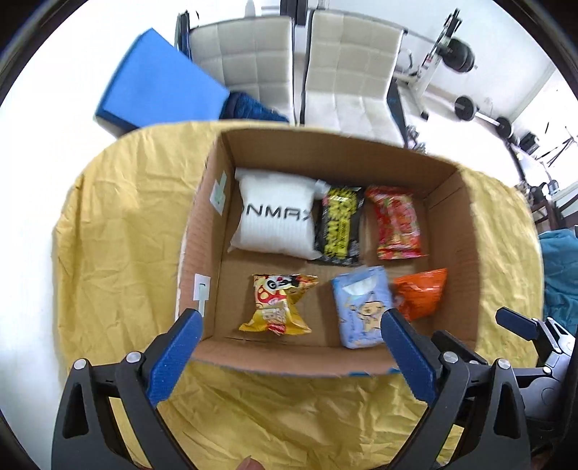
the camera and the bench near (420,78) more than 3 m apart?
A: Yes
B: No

B

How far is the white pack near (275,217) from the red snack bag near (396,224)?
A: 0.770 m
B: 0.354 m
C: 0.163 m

C

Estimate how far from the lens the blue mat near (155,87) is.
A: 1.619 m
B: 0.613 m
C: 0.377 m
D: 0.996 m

C

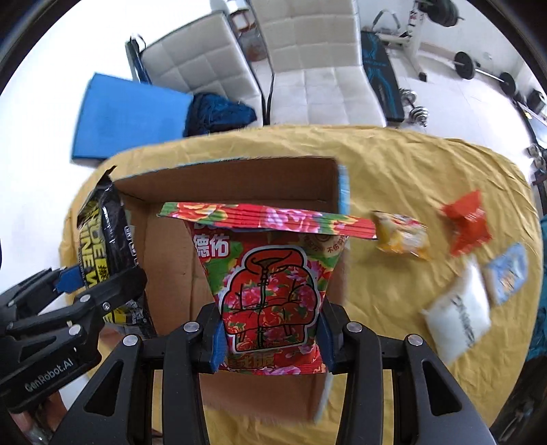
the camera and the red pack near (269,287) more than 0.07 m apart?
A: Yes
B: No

A

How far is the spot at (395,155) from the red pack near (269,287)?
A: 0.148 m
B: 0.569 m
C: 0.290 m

C

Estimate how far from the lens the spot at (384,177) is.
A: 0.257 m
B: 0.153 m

A

